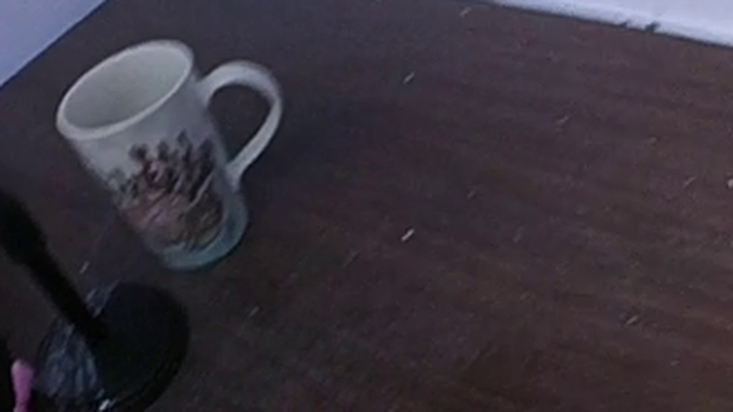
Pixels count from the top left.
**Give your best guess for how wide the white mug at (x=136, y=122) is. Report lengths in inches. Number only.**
4.9

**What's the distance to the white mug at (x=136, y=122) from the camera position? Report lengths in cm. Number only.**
42.1

